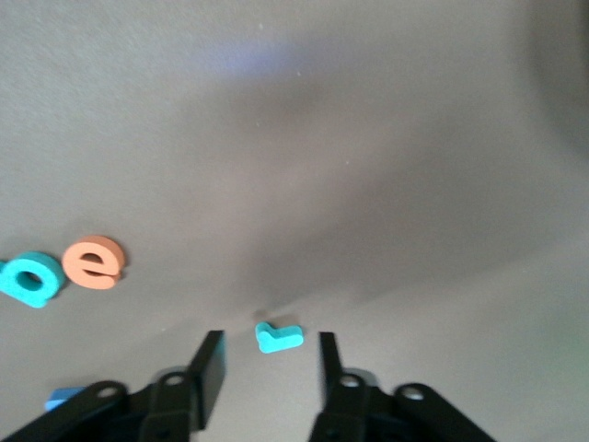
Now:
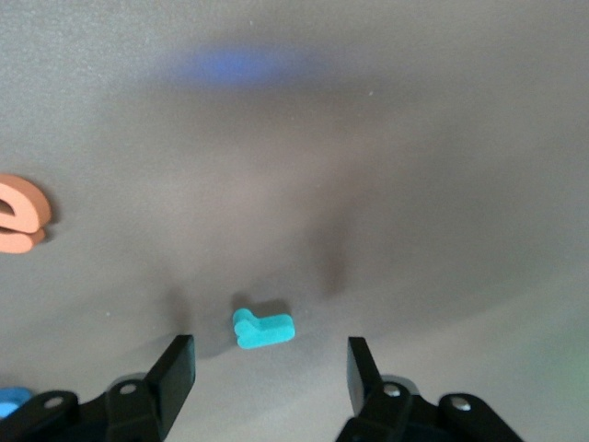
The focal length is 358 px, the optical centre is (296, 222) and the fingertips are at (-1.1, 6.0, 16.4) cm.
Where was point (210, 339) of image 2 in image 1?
[239, 345]
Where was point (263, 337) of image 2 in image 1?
[279, 343]
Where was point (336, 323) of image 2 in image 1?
[337, 329]
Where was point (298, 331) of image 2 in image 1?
[307, 337]
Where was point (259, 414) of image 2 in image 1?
[280, 406]
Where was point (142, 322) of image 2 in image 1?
[188, 335]
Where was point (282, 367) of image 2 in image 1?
[296, 367]
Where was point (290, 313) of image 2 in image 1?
[299, 324]
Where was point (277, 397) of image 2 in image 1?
[293, 391]
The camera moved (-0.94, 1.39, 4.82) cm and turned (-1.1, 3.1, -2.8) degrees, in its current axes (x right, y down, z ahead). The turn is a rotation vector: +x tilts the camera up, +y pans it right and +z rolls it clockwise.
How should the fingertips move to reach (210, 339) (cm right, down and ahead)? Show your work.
In image 1: (239, 345)
Lens distortion: small
Corrected for the turn = (239, 345) rotated by (1.1, -3.1, 2.8) degrees = (214, 335)
Shift in x = 214 − 210 = 4 px, too small to triangulate
Depth ≈ 16.0 cm
Right of the camera = (x − centre x) × depth ÷ focal length = (210 − 296) × 16.0 ÷ 358 = -3.8 cm
Down from the camera = (y − centre y) × depth ÷ focal length = (339 − 222) × 16.0 ÷ 358 = 5.2 cm
Offset = (right, down, depth) − fingertips = (-3.8, 5.2, 16.0) − (-1.1, 6.0, 16.4) = (-2.7, -0.8, -0.4) cm
Between the fingers? maybe
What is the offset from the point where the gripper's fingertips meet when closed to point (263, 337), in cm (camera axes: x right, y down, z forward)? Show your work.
In image 1: (279, 343)
Lens distortion: small
Corrected for the turn = (279, 343) rotated by (1.1, -3.1, 2.8) degrees = (254, 334)
Shift in x = 254 − 263 = -9 px, too small to triangulate
Depth ≈ 15.2 cm
Right of the camera = (x − centre x) × depth ÷ focal length = (263 − 296) × 15.2 ÷ 358 = -1.4 cm
Down from the camera = (y − centre y) × depth ÷ focal length = (337 − 222) × 15.2 ÷ 358 = 4.9 cm
Offset = (right, down, depth) − fingertips = (-1.4, 4.9, 15.2) − (-1.1, 6.0, 16.4) = (-0.3, -1.1, -1.2) cm
Between the fingers? maybe
